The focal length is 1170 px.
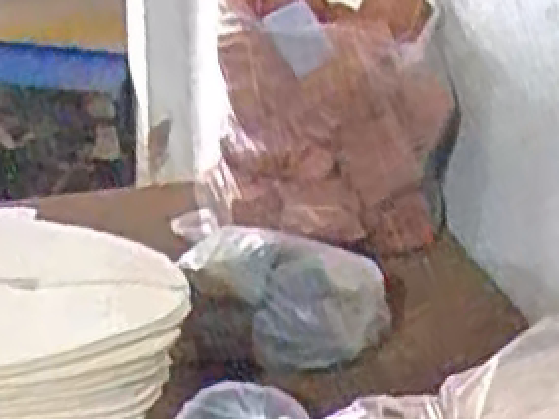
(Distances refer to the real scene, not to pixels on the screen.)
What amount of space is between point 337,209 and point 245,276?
0.644 feet

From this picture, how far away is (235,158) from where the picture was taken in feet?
4.13

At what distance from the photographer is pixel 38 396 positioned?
810 mm

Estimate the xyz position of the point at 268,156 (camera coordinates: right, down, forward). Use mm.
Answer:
(-11, -54, 1193)

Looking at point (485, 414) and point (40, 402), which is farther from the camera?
point (40, 402)

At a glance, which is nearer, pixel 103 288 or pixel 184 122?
pixel 103 288

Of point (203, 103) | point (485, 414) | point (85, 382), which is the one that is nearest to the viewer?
point (485, 414)

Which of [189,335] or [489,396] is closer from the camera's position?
[489,396]

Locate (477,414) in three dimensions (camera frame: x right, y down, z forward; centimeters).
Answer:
(12.4, 12.8, 72.4)

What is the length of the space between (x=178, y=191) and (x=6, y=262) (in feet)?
1.80

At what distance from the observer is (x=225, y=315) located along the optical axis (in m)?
1.04

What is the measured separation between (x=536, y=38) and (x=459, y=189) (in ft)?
0.74

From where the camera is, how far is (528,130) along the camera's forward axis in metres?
1.20

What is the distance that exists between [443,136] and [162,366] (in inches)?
21.79

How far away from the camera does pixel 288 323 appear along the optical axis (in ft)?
3.39

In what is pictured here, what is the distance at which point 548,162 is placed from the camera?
1.17 m

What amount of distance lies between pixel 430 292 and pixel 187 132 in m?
1.58

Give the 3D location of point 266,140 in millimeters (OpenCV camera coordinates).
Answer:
(-13, -69, 1181)

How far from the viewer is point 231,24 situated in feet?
4.04

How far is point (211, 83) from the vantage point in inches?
100.16

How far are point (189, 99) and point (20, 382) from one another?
1874mm

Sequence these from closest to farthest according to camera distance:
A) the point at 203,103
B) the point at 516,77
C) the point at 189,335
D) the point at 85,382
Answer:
the point at 85,382 → the point at 189,335 → the point at 516,77 → the point at 203,103

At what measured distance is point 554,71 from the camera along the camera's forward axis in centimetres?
113.4
